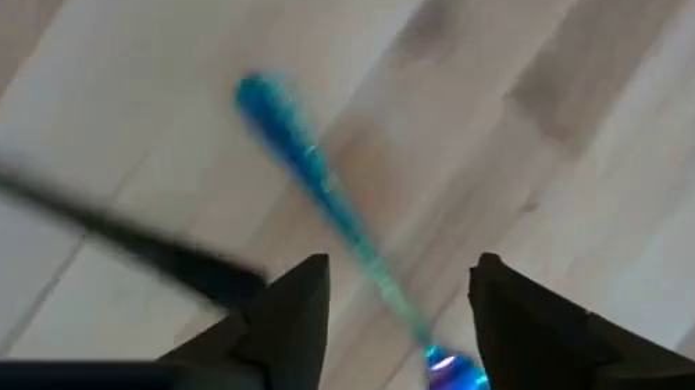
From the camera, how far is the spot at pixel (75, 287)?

6.1 inches

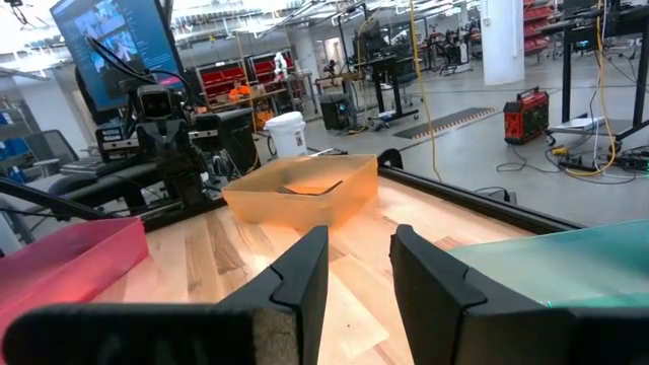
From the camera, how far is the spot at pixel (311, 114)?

207.5 inches

